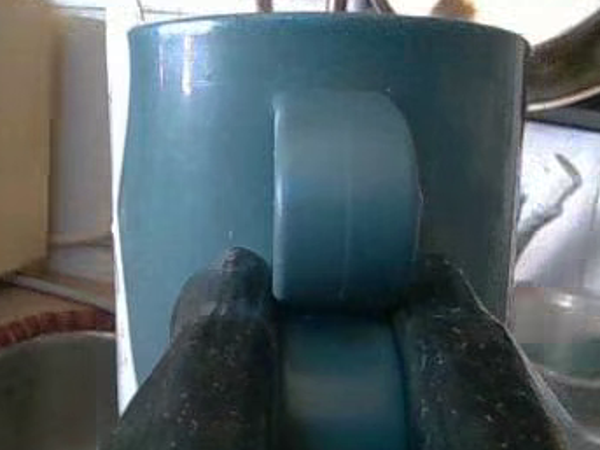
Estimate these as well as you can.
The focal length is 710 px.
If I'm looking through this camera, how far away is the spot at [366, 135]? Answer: Around 8.5 cm
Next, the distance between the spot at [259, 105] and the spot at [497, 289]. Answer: Around 5.6 cm
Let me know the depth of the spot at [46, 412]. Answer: Around 57.8 cm
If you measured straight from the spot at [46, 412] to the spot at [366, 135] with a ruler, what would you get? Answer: Around 56.7 cm
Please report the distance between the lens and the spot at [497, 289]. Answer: Around 12.8 cm
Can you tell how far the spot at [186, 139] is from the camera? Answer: Around 11.3 cm
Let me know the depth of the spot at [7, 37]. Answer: Around 59.9 cm
